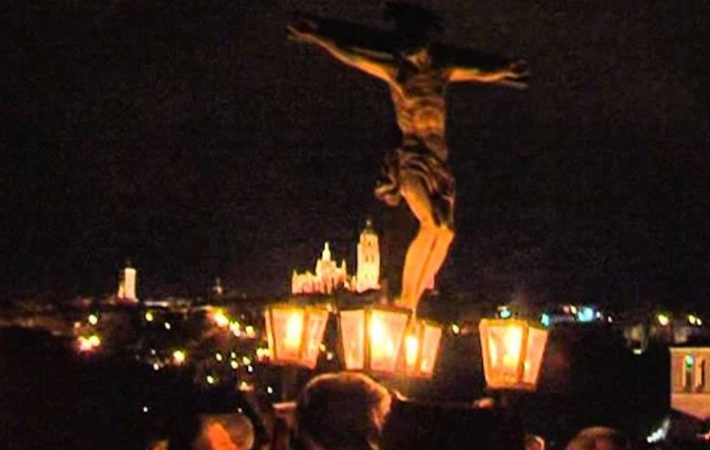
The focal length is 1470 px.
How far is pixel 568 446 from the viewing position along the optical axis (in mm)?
5646

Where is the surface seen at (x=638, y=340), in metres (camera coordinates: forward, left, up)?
(59.46, -11.43, -4.65)

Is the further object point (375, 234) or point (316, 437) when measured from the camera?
point (375, 234)

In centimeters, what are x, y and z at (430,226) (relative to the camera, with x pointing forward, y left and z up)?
(825, -42, -1)

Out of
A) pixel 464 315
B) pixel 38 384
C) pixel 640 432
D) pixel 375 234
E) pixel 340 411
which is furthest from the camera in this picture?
pixel 640 432

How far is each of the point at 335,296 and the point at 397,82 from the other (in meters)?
2.66

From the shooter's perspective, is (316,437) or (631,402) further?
(631,402)

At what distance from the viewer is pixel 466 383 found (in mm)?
13956

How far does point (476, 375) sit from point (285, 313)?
6.53m

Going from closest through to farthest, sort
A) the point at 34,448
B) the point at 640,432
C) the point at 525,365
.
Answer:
the point at 525,365, the point at 34,448, the point at 640,432

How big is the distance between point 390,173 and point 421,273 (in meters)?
0.61

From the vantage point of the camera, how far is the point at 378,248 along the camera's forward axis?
9.05 metres

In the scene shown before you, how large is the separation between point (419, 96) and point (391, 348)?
1391mm

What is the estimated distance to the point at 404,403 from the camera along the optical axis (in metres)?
5.32

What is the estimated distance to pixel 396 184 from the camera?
8224 mm

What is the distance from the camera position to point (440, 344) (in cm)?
910

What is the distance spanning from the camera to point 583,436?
18.2 feet

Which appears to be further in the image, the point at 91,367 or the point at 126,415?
the point at 91,367

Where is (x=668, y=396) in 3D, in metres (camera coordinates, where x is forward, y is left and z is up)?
(53.32, -11.33, -6.22)

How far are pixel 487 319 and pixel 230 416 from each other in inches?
125

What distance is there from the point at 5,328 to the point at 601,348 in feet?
102

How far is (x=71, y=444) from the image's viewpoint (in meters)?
23.1

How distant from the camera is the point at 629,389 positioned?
53931 millimetres
